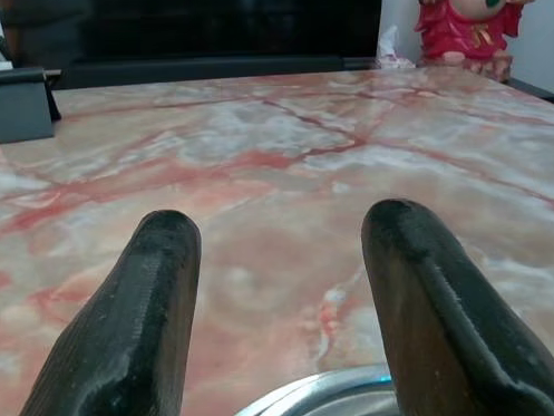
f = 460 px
Question: which of the spot at pixel (x=216, y=312) and the spot at pixel (x=42, y=209) does the camera see from farther away
Answer: The spot at pixel (x=42, y=209)

Question: What distance is the spot at pixel (x=333, y=311) from the camera at?
Answer: 26.7cm

Question: I'd like the distance from the camera to the spot at pixel (x=469, y=277).
Answer: 7.3cm

Question: How far away does the spot at pixel (x=444, y=50) sit from the point where this was shot?
Answer: 137.0cm

Question: Which is nearer in depth, the spot at pixel (x=54, y=277) or the spot at pixel (x=423, y=126)?
Answer: The spot at pixel (x=54, y=277)

